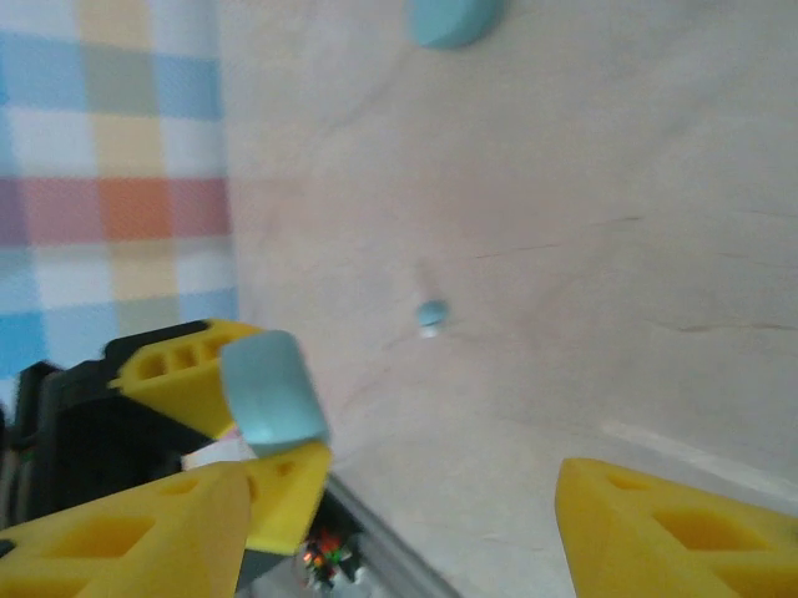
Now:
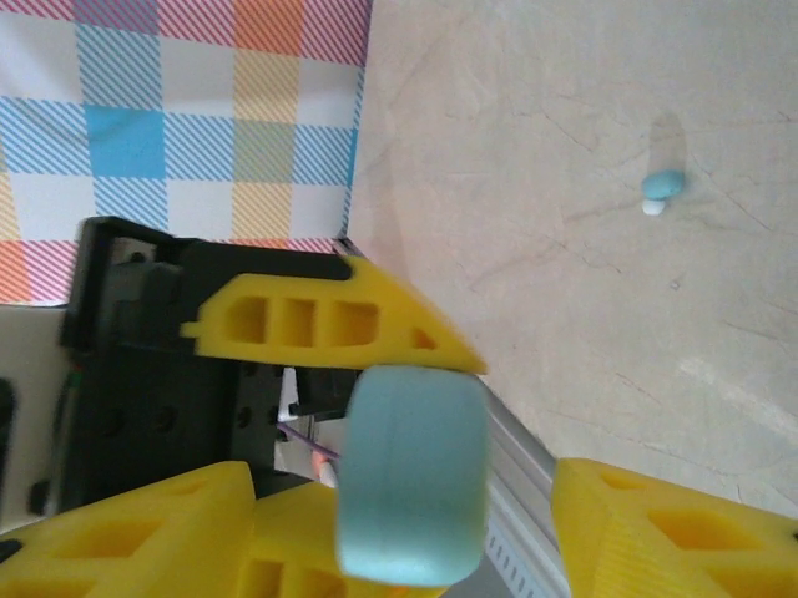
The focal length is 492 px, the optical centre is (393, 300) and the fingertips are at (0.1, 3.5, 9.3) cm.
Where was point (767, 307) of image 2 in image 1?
[515, 399]
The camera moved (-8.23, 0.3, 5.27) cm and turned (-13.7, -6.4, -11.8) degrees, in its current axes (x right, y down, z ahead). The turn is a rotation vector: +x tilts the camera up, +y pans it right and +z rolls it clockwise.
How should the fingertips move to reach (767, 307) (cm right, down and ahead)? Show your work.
Same point in image 1: (515, 399)
Lens distortion: small
With the camera's turn undone = (515, 399) rotated by (13.7, 6.4, 11.8) degrees = (560, 311)
Disparity in x = 560 − 767 = -207 px
Pixels from centre = 560 − 393 = 167 px
Depth = (focal length × move right − pixels from centre × move ahead) ÷ disparity = (492 × (-8.23) − 167 × 5.27) ÷ (-207) = (-4049.16 − 880.09) ÷ (-207) = -4929.25 ÷ (-207) = 23.8 cm
Right of the camera ≈ 18.4 cm
Down from the camera ≈ 0.3 cm
Offset = (right, down, depth) − fingertips = (18.4, 0.3, 23.8) − (0.1, 3.5, 9.3) = (18.3, -3.2, 14.5) cm
Between the fingers? no
